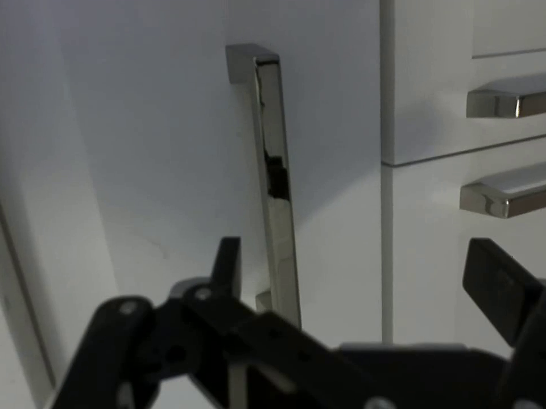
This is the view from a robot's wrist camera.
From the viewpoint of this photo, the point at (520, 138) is 291 mm away.
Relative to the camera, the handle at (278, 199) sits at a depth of 192 mm.
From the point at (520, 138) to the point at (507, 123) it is 19 mm.
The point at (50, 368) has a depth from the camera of 211 mm.
